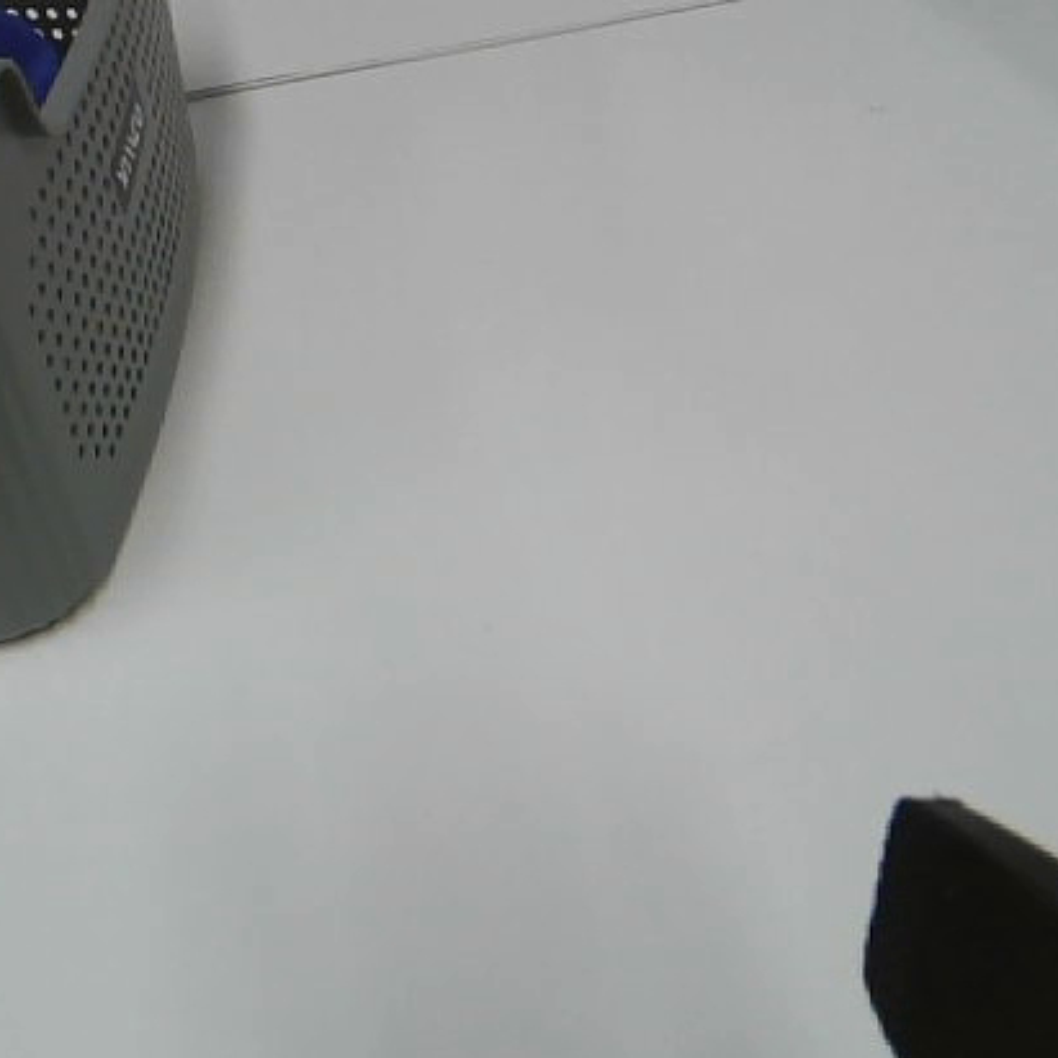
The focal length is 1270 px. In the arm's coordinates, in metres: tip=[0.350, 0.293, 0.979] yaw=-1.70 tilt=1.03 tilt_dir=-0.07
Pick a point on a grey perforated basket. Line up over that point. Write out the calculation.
Grey perforated basket: pixel (39, 387)
Going straight down, the gripper lands: below the image
Gap right in the image: about -0.112 m
Gap up in the image: about 0.235 m
Image right, in the arm's axes = (cos(yaw), sin(yaw)) = (cos(-1.70), sin(-1.70)) = (-0.129, -0.992)
Image up, in the arm's axes = (-sin(yaw), cos(yaw)) = (0.992, -0.129)
Move = gap right * image right + gap up * image up = -0.112 * (-0.129, -0.992) + 0.235 * (0.992, -0.129) = (0.248, 0.081) m
Target = tip + move = (0.350, 0.293) + (0.248, 0.081) = (0.598, 0.374) m
Distance to move = sqrt(0.248^2 + 0.081^2) = 0.261 m
Already lined up (within 0.02 m)? 0.261 >= 0.02, so no
